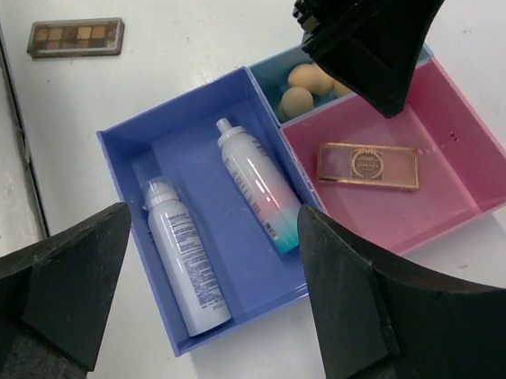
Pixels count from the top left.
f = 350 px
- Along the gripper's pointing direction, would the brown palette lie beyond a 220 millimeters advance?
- yep
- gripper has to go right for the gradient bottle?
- yep
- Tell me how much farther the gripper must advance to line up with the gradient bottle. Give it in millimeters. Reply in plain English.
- Around 131 millimeters forward.
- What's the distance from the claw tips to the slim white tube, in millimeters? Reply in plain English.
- The gap is 205 millimeters.
